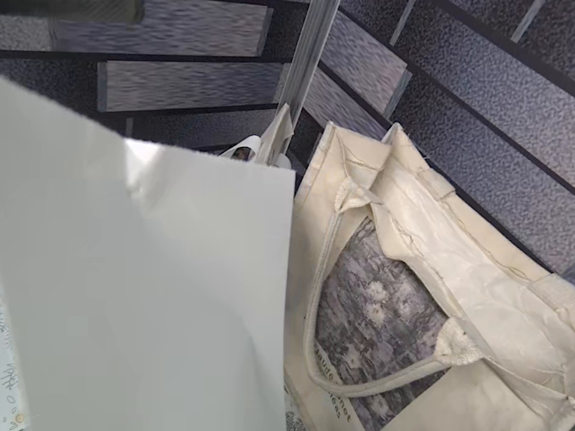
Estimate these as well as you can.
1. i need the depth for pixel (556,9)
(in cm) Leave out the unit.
56.0
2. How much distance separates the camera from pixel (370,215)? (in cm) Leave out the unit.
46.4
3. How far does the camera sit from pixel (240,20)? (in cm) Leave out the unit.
73.4
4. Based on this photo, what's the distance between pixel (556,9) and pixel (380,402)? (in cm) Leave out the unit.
48.3
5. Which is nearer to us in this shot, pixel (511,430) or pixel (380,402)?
pixel (511,430)
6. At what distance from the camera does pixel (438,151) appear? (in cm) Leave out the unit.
69.0
